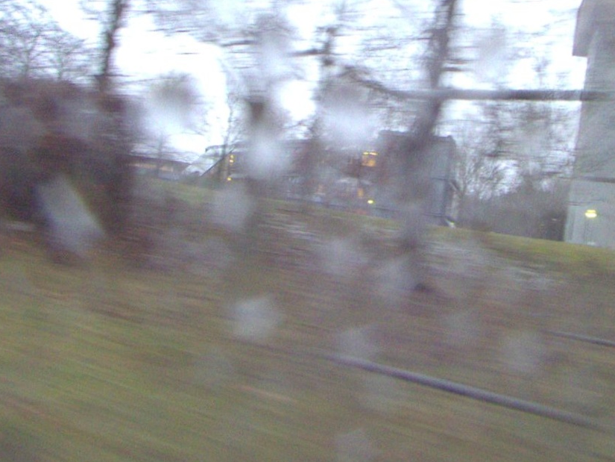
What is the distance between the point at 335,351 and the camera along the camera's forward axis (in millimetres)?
7429

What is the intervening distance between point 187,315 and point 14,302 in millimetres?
1760

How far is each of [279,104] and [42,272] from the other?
3.79 metres

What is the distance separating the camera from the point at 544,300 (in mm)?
16948

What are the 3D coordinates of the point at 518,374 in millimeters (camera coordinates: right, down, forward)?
(2179, 1418, 7445)

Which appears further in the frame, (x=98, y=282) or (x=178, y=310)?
(x=98, y=282)

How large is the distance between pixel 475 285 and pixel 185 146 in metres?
8.58

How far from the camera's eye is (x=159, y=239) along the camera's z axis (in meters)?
13.7

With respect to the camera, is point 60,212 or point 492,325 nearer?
point 492,325

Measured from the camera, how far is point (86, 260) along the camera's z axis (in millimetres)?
10764

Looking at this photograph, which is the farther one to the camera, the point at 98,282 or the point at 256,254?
the point at 98,282

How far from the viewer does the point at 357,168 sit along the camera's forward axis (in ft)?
143

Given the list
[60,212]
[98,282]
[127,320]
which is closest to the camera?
[127,320]

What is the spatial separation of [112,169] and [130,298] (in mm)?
3412

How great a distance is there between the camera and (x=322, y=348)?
301 inches

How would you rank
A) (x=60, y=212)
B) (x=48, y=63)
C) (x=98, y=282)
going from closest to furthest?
(x=98, y=282)
(x=60, y=212)
(x=48, y=63)

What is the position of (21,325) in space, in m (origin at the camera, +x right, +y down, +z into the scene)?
(-2.55, 0.82, 6.80)

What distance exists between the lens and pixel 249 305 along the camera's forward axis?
28.0 feet

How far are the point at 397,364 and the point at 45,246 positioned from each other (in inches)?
239

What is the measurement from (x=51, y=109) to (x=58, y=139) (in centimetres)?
112

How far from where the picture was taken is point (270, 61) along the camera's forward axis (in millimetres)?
8492

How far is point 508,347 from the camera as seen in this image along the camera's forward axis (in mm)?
9328

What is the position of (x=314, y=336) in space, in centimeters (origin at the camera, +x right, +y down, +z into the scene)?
(9, 113, 814)
